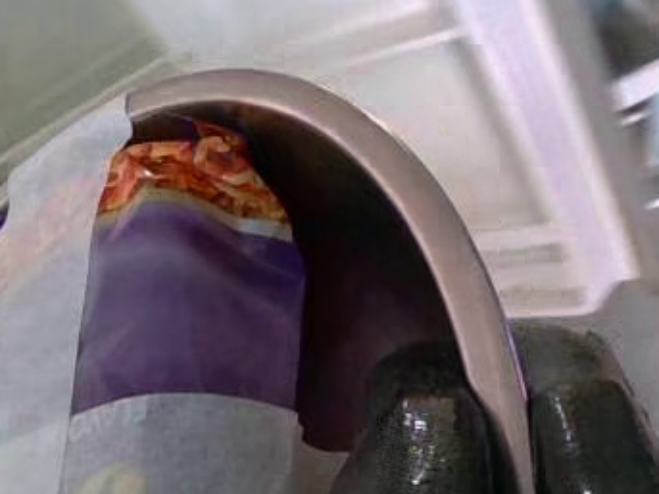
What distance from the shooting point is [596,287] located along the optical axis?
782 millimetres

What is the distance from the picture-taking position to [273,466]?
9.9 cm

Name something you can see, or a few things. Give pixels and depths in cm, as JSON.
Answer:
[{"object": "purple snack packet", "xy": [110, 473], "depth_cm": 9.5}]

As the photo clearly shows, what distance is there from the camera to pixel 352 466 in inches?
2.73

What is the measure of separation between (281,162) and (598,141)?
2.179 feet

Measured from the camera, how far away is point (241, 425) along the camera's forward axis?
3.99 inches

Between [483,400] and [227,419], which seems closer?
[483,400]

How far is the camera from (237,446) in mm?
99

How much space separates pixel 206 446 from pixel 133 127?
0.189ft

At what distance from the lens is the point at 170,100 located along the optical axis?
133 millimetres

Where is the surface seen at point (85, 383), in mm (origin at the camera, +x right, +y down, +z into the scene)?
(-31, 18, 105)

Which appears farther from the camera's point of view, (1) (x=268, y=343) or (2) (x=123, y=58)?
(2) (x=123, y=58)

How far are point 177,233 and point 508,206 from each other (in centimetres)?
76.0

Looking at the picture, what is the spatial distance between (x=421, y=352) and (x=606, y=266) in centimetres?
75.2

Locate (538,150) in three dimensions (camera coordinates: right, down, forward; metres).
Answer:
(0.190, -0.087, 0.699)

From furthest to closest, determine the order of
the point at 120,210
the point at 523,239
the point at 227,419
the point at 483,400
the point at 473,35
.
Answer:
the point at 523,239 > the point at 473,35 > the point at 120,210 > the point at 227,419 > the point at 483,400

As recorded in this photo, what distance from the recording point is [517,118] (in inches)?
26.70

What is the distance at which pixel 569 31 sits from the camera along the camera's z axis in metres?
0.678
